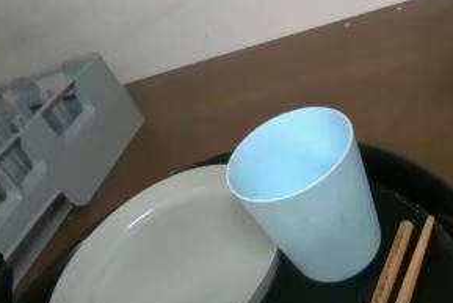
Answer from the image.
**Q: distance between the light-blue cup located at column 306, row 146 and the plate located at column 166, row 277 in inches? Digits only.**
5.9

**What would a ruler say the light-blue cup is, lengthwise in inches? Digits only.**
4.0

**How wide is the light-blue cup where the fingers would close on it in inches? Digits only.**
2.6

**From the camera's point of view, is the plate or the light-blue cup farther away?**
plate

